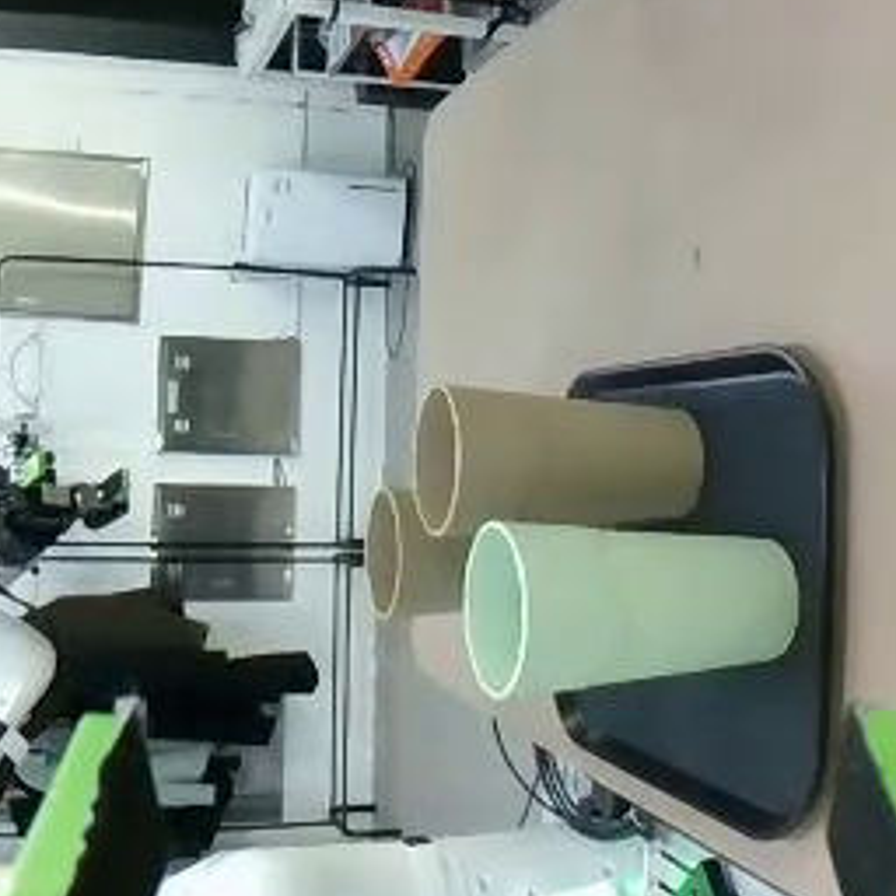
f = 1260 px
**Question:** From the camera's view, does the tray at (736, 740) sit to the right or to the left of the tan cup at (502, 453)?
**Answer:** right

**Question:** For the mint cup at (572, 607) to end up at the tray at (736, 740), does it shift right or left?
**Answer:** right

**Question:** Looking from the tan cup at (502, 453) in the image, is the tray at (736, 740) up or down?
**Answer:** down

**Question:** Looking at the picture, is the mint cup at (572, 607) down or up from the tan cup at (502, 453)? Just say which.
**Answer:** down

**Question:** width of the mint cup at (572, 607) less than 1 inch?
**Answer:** no

